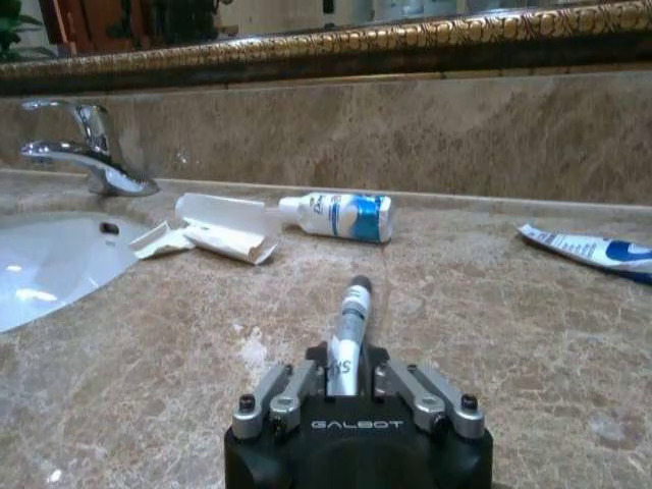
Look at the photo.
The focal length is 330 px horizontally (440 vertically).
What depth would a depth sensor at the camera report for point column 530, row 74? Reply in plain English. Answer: About 420 mm from the camera.
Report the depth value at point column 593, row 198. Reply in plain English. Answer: I'd estimate 425 mm.
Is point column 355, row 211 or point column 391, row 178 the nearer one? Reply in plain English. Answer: Point column 355, row 211 is nearer.
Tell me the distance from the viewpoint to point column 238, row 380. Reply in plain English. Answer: Close to 236 mm.
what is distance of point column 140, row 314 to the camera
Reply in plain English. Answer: I'd say 303 mm.
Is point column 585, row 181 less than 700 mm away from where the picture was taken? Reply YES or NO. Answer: YES
